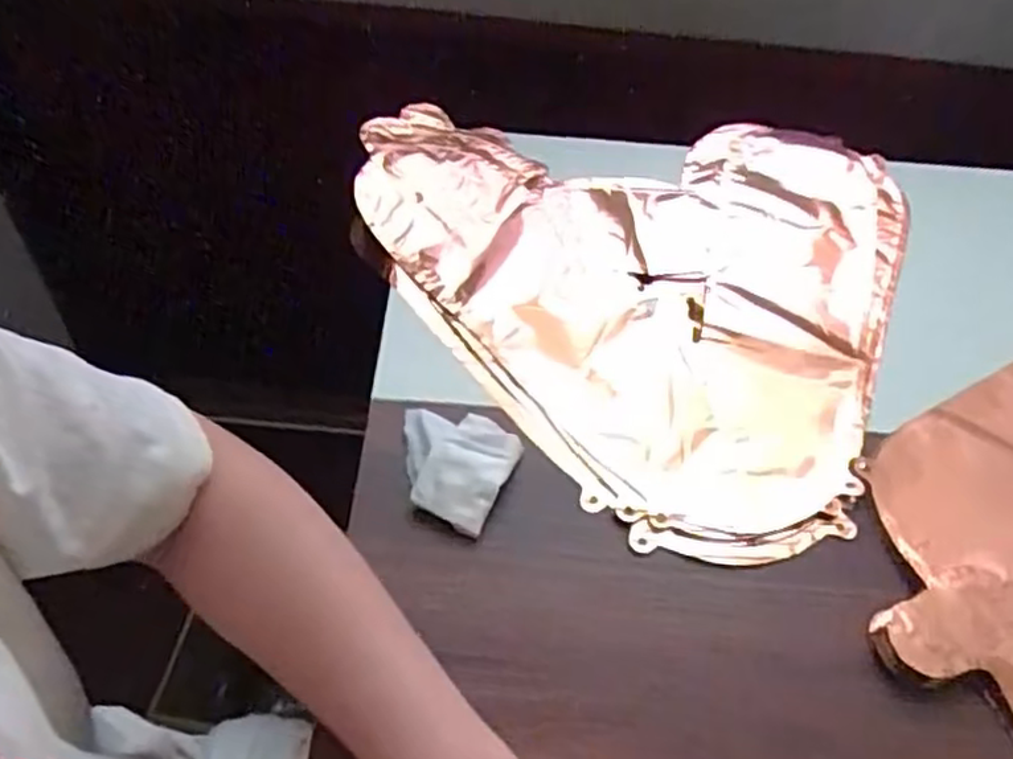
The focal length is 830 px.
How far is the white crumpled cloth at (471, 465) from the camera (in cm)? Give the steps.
Edges: (404, 411), (514, 469)
Physical span: about 6.9 cm
Span in pixels = sqrt((514 - 404)^2 + (469 - 411)^2) = 124 px
Distance = focal length * physical span / span in pixels = 830 * 6.9 / 124 = 46.2 cm
